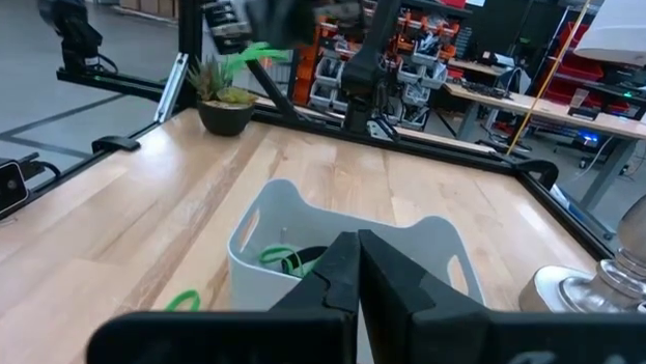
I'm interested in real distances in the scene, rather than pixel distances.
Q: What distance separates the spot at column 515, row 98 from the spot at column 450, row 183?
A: Around 2.1 m.
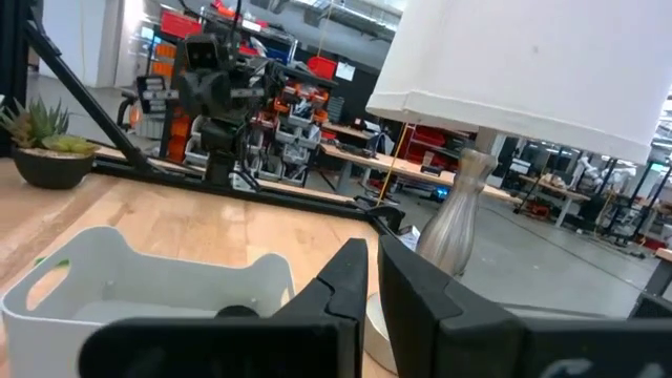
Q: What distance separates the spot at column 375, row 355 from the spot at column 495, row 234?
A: Around 4.2 m.
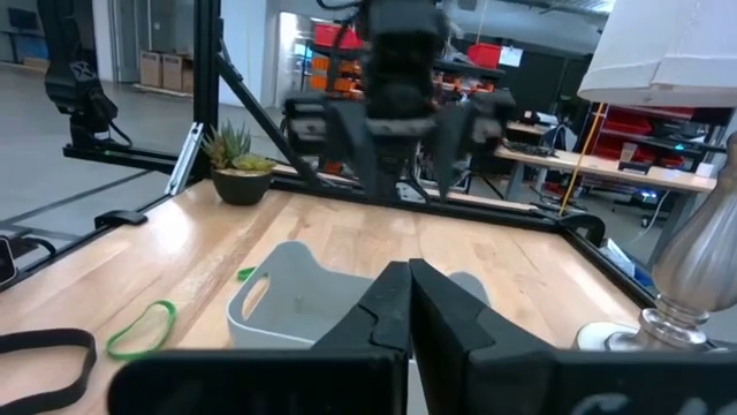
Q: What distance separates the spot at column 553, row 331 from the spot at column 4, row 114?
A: Around 5.6 m.
